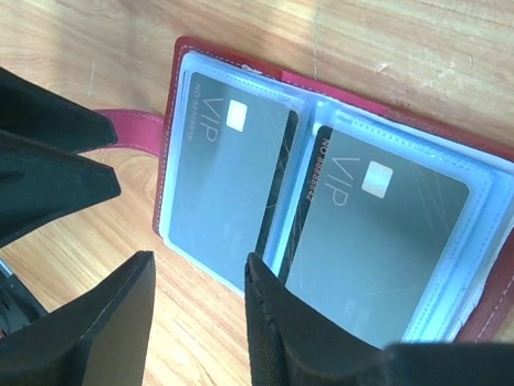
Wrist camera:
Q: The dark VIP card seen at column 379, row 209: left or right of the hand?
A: right
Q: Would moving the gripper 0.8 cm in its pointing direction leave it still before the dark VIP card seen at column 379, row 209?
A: yes
